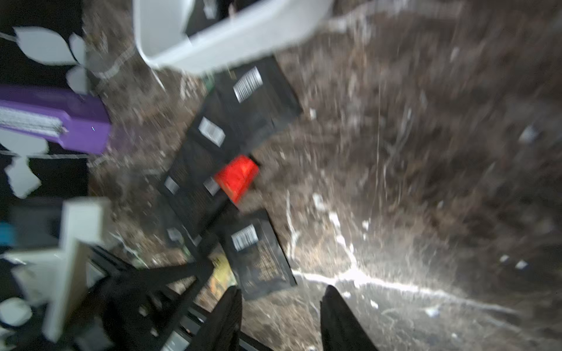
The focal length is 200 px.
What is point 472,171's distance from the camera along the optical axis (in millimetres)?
140

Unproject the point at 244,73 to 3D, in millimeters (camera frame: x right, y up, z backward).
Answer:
(-39, 117, -233)

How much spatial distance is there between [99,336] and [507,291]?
28.6 centimetres

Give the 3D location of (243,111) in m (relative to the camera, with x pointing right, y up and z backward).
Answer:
(-0.040, 0.074, -0.226)

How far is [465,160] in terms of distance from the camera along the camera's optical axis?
14.2cm

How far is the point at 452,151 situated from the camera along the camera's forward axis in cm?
14.6

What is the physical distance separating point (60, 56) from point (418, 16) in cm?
76.1

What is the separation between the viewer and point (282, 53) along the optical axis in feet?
0.705

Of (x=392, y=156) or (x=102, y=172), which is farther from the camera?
(x=102, y=172)

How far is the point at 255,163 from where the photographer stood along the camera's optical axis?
23.8 centimetres

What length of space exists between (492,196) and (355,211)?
0.091 meters

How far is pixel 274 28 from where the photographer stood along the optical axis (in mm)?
165

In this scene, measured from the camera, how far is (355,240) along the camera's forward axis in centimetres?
18.3

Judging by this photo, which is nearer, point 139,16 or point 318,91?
point 318,91

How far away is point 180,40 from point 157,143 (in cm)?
16.1

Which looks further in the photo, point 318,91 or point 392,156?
point 318,91

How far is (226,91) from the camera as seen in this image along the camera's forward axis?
9.43 inches

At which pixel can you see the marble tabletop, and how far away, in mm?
(425, 152), 154 mm
